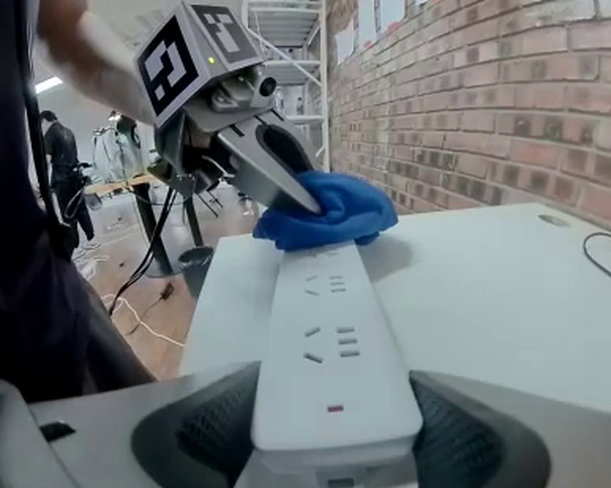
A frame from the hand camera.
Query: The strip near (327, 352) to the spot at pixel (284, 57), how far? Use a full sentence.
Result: Measured in 3D, the distance from the strip near (327, 352) to the spot at pixel (284, 57) is 2006 mm.
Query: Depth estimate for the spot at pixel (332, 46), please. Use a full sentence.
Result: The spot at pixel (332, 46) is at a depth of 1407 mm.
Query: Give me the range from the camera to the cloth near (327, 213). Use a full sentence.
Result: In camera coordinates, the cloth near (327, 213) has a depth of 188 mm.
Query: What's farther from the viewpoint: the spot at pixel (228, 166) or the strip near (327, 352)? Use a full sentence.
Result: Comparing how far the spot at pixel (228, 166) and the strip near (327, 352) are from the camera, the farther is the spot at pixel (228, 166).
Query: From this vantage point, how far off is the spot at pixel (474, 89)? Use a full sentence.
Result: Along the camera's viewing axis, the spot at pixel (474, 89) is 463 mm out.
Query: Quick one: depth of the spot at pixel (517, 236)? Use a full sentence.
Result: Seen from the camera, the spot at pixel (517, 236) lies at a depth of 238 mm.
